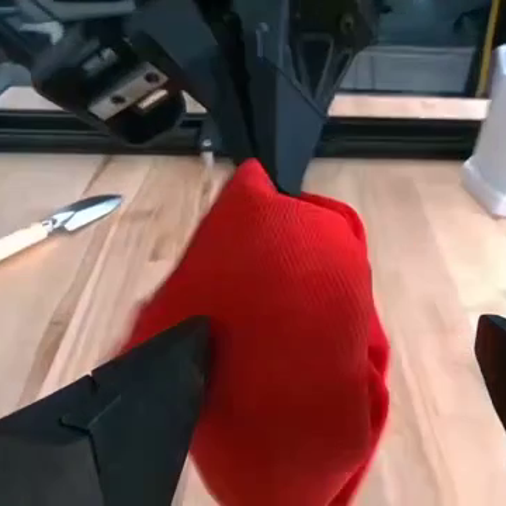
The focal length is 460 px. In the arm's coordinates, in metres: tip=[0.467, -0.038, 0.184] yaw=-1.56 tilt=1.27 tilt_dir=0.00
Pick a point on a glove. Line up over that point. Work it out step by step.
Glove: pixel (270, 274)
Going straight down, the gripper lands at: (353, 329)
Gap right in the image ≈ -0.020 m
Gap up in the image ≈ 0.003 m
Image right, in the arm's axes = (cos(yaw), sin(yaw)) = (cos(-1.56), sin(-1.56)) = (0.011, -1.000)
Image up, in the arm's axes = (-sin(yaw), cos(yaw)) = (1.000, 0.011)
Move = gap right × image right + gap up × image up = -0.020 × (0.011, -1.000) + 0.003 × (1.000, 0.011) = (0.003, 0.020) m
Goal = tip + move = (0.467, -0.038) + (0.003, 0.020) = (0.470, -0.018) m
Length of the move = √(0.003² + 0.020²) = 0.02022 m
Lined up before the move (within 0.02 m)? 0.02022 ≥ 0.02, so no
